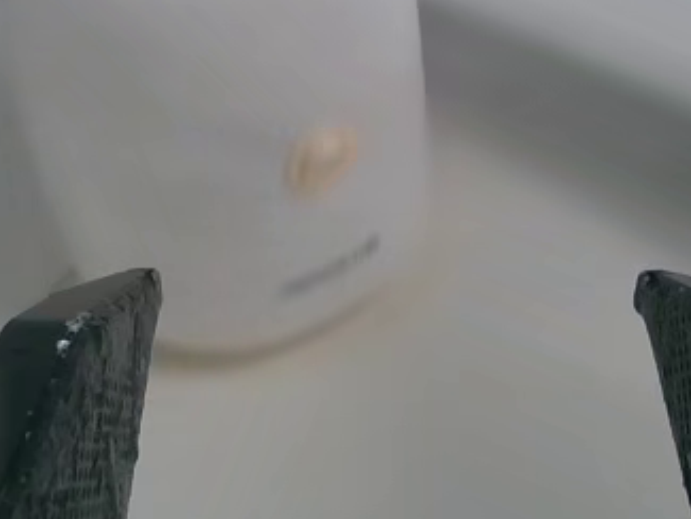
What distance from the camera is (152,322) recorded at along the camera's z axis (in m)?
0.101

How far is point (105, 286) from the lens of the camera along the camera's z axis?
0.093 metres

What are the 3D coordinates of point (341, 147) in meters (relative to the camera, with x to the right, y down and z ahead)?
(-0.002, -0.035, 0.259)

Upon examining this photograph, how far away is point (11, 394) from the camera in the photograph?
66 millimetres

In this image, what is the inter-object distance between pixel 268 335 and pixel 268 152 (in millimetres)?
68

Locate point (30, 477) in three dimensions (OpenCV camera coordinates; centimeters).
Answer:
(-2.3, 1.6, 6.0)

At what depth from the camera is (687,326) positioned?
91mm

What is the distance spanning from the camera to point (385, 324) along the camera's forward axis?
0.949ft

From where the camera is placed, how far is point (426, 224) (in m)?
0.316

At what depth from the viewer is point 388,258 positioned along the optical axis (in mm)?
296

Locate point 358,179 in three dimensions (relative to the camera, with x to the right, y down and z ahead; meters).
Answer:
(0.004, -0.026, 0.272)

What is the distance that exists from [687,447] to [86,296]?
66 mm

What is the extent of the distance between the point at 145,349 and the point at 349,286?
0.197 metres

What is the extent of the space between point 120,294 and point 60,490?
0.027 metres

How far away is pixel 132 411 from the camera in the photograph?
90 millimetres

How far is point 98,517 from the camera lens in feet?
0.249
